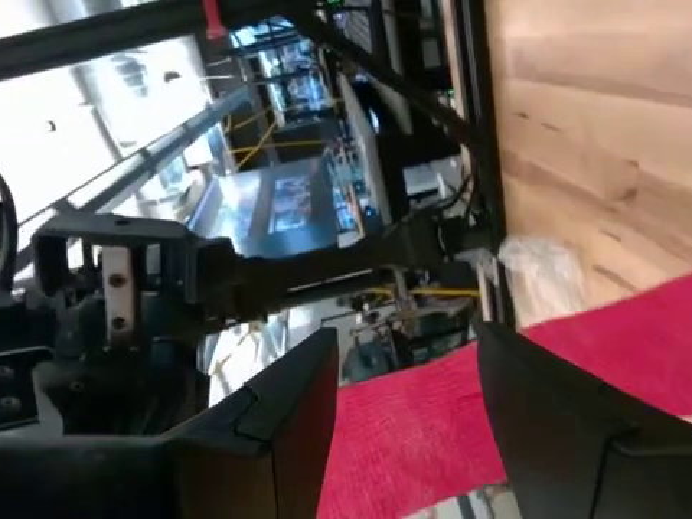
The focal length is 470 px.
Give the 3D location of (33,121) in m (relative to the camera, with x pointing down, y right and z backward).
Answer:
(-0.963, -2.183, -3.374)

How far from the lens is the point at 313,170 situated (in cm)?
157.6

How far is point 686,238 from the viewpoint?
303 mm

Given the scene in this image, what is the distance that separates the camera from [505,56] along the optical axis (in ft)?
1.753

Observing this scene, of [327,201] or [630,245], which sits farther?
[327,201]

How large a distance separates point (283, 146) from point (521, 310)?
4.247m

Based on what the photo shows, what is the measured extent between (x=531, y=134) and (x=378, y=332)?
4504mm

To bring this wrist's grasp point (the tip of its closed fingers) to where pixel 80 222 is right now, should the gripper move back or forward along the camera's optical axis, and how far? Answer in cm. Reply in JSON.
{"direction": "forward", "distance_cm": 7.5}

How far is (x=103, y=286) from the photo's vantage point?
0.672 ft

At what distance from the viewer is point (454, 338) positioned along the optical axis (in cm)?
472.2

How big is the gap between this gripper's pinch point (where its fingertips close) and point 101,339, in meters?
0.157

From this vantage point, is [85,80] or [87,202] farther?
[85,80]

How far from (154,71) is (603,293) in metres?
4.865

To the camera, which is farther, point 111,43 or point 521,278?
point 521,278

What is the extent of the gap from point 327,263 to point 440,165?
51.8 cm

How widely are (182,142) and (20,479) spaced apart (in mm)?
4363

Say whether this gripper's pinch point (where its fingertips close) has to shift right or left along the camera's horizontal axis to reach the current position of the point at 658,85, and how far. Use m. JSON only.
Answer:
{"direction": "right", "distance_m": 0.191}

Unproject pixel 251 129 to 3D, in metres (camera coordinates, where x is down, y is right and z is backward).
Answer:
(-1.339, -0.963, -4.867)

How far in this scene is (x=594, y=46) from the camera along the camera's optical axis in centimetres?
35.7

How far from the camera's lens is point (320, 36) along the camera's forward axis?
55.9 cm

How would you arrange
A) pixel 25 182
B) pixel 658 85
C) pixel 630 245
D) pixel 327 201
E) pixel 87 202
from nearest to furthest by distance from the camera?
pixel 658 85
pixel 630 245
pixel 327 201
pixel 87 202
pixel 25 182

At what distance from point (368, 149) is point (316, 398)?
1.025 metres

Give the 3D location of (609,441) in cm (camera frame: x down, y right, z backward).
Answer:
(2.3, 3.3, -5.6)

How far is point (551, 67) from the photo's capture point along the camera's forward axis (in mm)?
432

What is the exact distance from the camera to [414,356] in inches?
184.13

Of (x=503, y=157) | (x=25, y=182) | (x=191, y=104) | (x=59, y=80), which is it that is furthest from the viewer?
(x=191, y=104)

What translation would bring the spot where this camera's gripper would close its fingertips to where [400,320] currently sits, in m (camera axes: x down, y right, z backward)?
(0.636, 0.566, -4.851)
